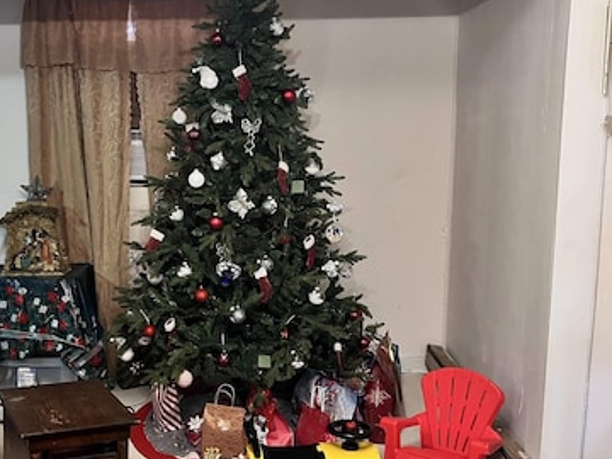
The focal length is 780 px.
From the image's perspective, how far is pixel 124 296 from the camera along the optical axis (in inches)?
148

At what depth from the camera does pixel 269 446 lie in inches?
130

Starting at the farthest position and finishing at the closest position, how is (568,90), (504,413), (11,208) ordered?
(11,208) → (504,413) → (568,90)

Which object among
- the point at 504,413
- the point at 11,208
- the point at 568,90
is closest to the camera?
the point at 568,90

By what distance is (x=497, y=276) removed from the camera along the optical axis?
3.88 m

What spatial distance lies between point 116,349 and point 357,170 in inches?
70.5

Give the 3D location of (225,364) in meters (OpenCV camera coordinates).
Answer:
(-0.38, 0.63, 3.64)

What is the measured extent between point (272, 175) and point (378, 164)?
1184 millimetres

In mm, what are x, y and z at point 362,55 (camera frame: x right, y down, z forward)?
(329, -1031, 4717)

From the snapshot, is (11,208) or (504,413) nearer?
(504,413)

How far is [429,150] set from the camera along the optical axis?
4821 millimetres

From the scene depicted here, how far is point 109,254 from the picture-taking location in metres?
4.60

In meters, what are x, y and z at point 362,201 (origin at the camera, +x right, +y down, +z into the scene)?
(0.34, -0.17, 4.82)

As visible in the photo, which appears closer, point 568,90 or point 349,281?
point 568,90

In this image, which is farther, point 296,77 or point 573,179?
point 296,77

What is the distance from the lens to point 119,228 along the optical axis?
15.1ft

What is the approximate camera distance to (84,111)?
14.7 feet

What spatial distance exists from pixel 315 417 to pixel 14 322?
179 cm

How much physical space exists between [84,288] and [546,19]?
275 cm

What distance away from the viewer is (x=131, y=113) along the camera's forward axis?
179 inches

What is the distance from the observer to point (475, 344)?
4.27 m

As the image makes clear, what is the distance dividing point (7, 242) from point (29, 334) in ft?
1.89

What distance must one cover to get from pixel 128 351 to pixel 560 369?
1929 millimetres
